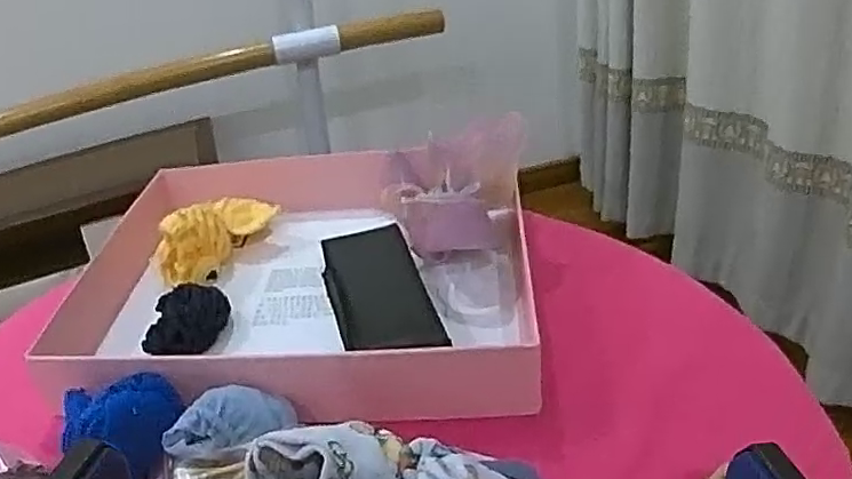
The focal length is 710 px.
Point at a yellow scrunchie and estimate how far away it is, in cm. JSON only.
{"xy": [204, 238], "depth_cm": 47.7}
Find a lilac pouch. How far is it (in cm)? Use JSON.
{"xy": [461, 198], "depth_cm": 42.2}
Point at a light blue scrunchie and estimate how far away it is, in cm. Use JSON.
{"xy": [227, 421], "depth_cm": 31.3}
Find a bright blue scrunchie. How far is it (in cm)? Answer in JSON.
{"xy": [118, 409], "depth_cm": 31.0}
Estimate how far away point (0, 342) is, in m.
0.447
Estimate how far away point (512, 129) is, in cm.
44.4
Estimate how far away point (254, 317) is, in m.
0.442
